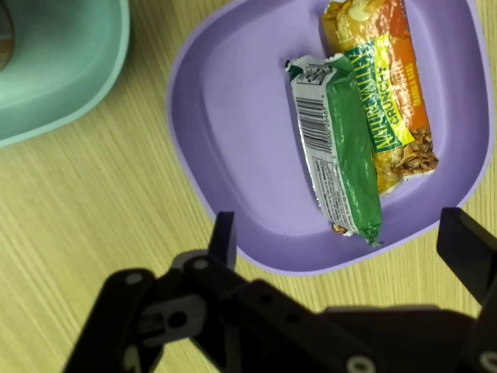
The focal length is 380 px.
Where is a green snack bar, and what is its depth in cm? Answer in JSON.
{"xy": [323, 84], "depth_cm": 20.9}
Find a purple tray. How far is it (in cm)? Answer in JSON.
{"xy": [232, 126], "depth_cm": 24.9}
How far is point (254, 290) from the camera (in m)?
0.10
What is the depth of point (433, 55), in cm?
24.3
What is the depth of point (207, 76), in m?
0.23
